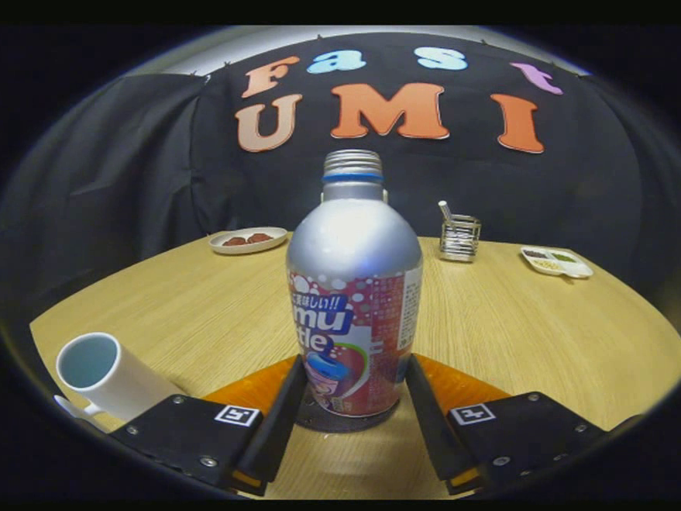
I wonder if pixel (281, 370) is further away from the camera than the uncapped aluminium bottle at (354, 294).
Yes.
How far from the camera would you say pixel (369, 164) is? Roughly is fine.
Estimated at 11 cm.
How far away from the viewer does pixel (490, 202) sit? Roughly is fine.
Approximately 65 cm.
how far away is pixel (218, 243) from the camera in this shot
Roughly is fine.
Maybe 64 cm.
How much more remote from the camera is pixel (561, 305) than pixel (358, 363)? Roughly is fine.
Around 15 cm, I think.
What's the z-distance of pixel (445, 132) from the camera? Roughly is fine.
Depth: 63 cm.
